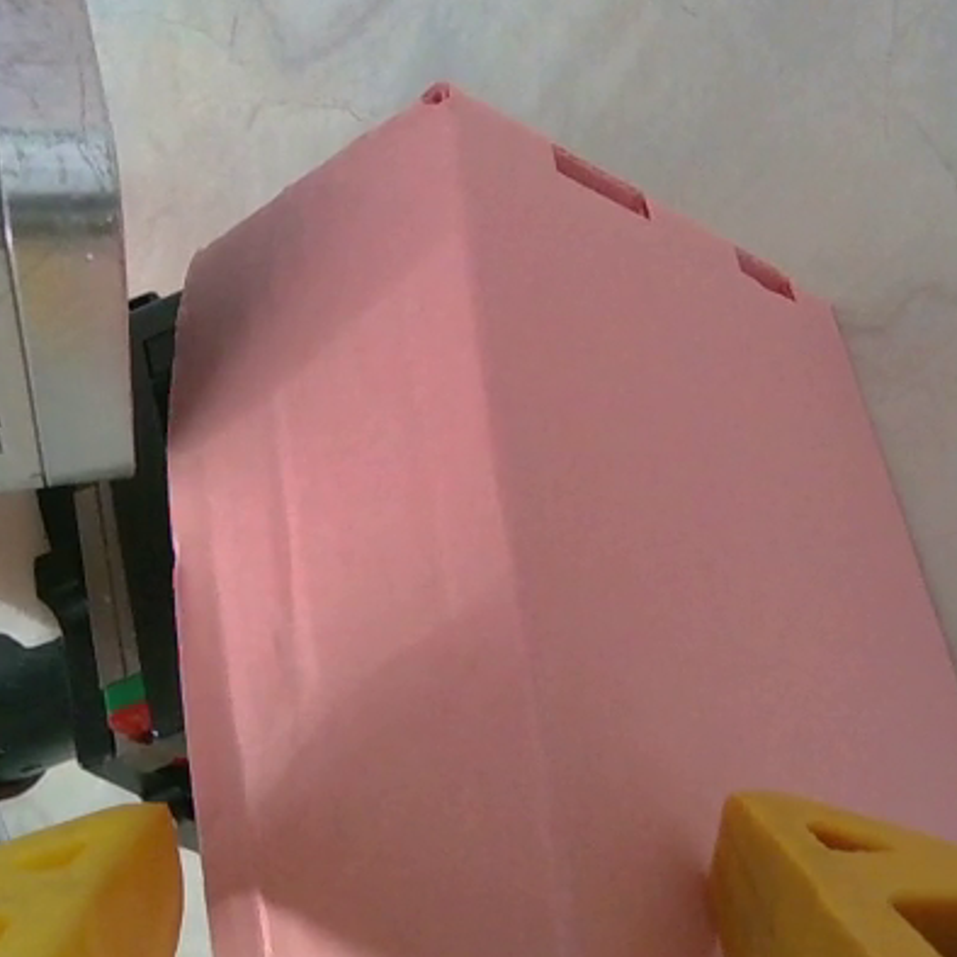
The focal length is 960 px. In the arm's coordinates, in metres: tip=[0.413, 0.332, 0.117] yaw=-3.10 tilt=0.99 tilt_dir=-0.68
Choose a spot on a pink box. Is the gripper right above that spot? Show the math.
Pink box: pixel (550, 569)
Spot straight below the gripper: (443, 853)
Gap right in the image ≈ 0.009 m
Gap up in the image ≈ 0.028 m
Image right, in the arm's axes = (cos(yaw), sin(yaw)) = (cos(-3.10), sin(-3.10)) = (-0.999, -0.042)
Image up, in the arm's axes = (-sin(yaw), cos(yaw)) = (0.042, -0.999)
Move = gap right × image right + gap up × image up = 0.009 × (-0.999, -0.042) + 0.028 × (0.042, -0.999) = (-0.008, -0.028) m
New position = tip + move = (0.413, 0.332) + (-0.008, -0.028) = (0.405, 0.304) m
Distance to move = √((-0.008)² + (-0.028)²) = 0.029 m
Lined up (within 0.02 m)? 0.029 ≥ 0.02, so no
